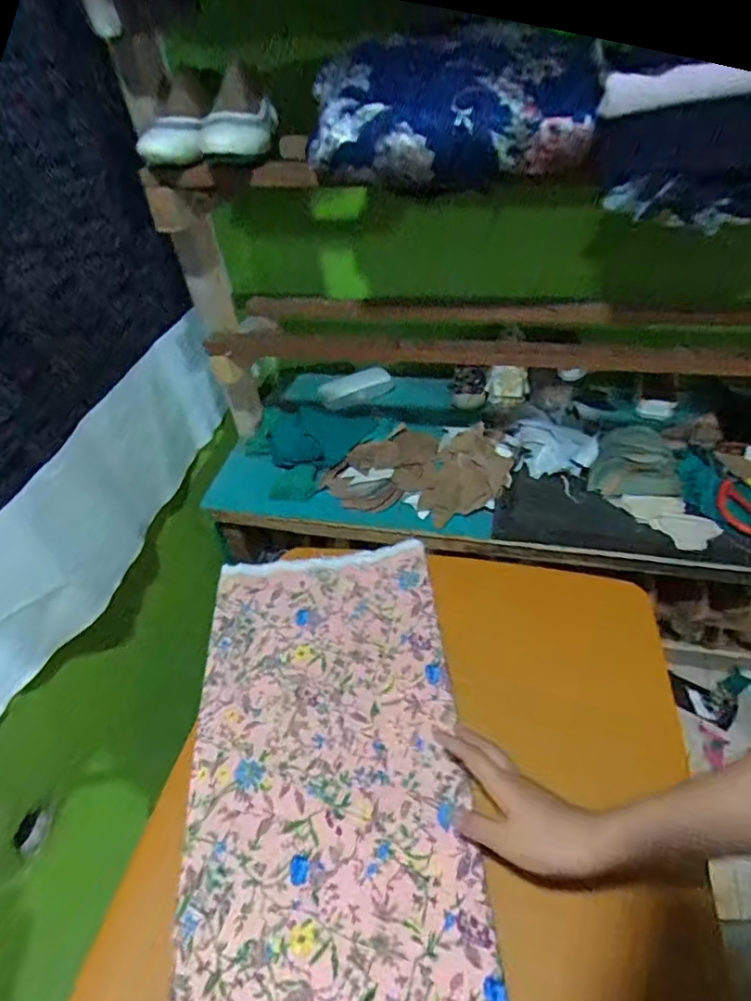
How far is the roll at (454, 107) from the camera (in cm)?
66.4
